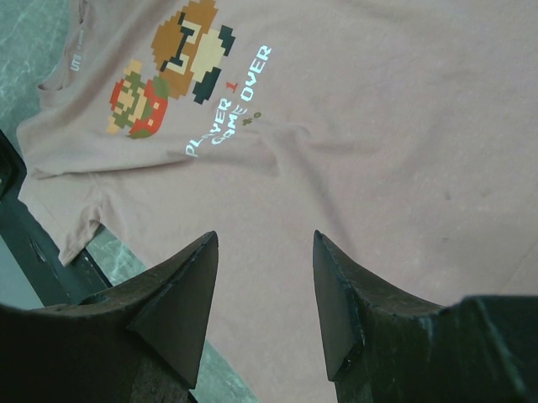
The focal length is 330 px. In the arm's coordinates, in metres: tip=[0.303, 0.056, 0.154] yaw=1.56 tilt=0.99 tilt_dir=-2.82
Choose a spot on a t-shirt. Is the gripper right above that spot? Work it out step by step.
T-shirt: at (371, 123)
Where the gripper would land: (348, 227)
Error right in the image: about 0.020 m
Error up in the image: about 0.085 m
Image right, in the arm's axes = (cos(yaw), sin(yaw)) = (cos(1.56), sin(1.56)) = (0.011, 1.000)
Image up, in the arm's axes = (-sin(yaw), cos(yaw)) = (-1.000, 0.011)
Move = error right * image right + error up * image up = 0.020 * (0.011, 1.000) + 0.085 * (-1.000, 0.011) = (-0.085, 0.021) m
New position = tip + move = (0.303, 0.056) + (-0.085, 0.021) = (0.218, 0.077) m
Distance to move = sqrt((-0.085)^2 + 0.021^2) = 0.088 m
Lined up (within 0.02 m)? 0.088 >= 0.02, so no
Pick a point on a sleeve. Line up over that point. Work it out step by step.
Sleeve: at (64, 203)
Where the gripper would land: (348, 227)
Error right in the image: about -0.395 m
Error up in the image: about 0.025 m
Image right, in the arm's axes = (cos(yaw), sin(yaw)) = (cos(1.56), sin(1.56)) = (0.011, 1.000)
Image up, in the arm's axes = (-sin(yaw), cos(yaw)) = (-1.000, 0.011)
Move = error right * image right + error up * image up = -0.395 * (0.011, 1.000) + 0.025 * (-1.000, 0.011) = (-0.029, -0.395) m
New position = tip + move = (0.303, 0.056) + (-0.029, -0.395) = (0.274, -0.339) m
Distance to move = sqrt((-0.029)^2 + (-0.395)^2) = 0.396 m
Lined up before the move (within 0.02 m)? 0.396 >= 0.02, so no
